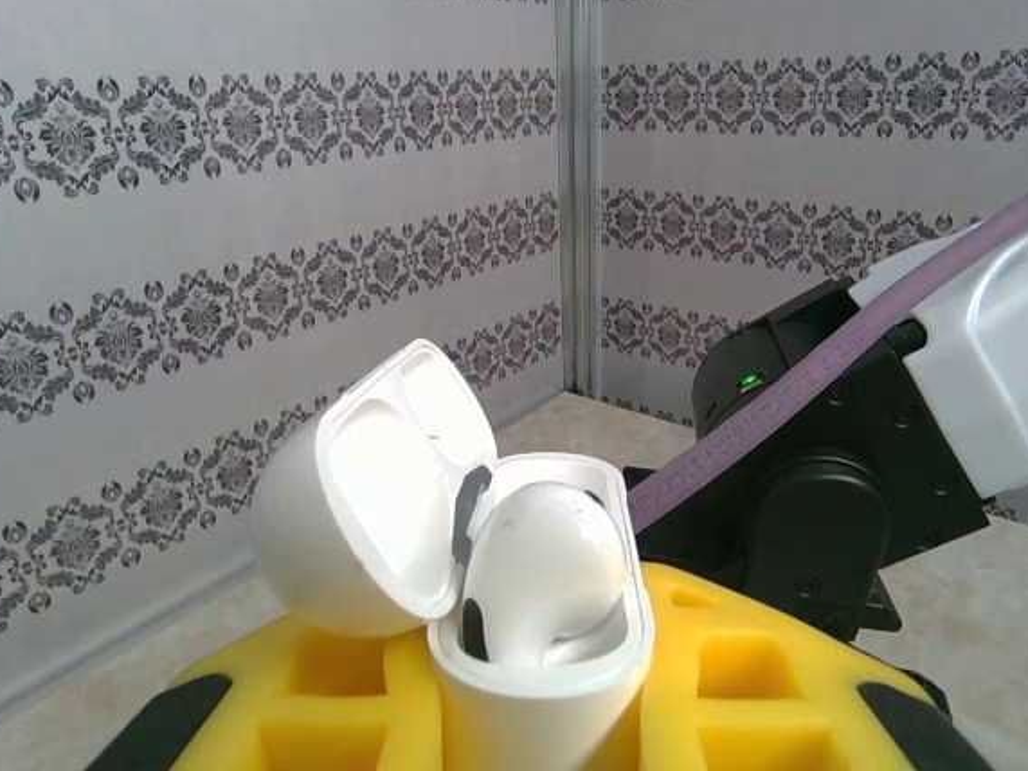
**Keeping the white earbud where it is, which way must the charging case seen at column 362, row 526 be moved to reach it, right or left? Return JSON.**
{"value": "right"}

**Suppose the fingers open to 2.8 cm. Is the white earbud narrow enough to slip between them? Return JSON.**
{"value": true}

**Along the camera's axes, how far is it from the lid seen at column 407, row 447 to the white earbud seen at column 546, row 571 in each of left/right, up/down and forward/back? (Unit: centimetres) Use signs: + is left and up and forward. Return JSON.**
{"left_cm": -1.5, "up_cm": -0.9, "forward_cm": -1.5}

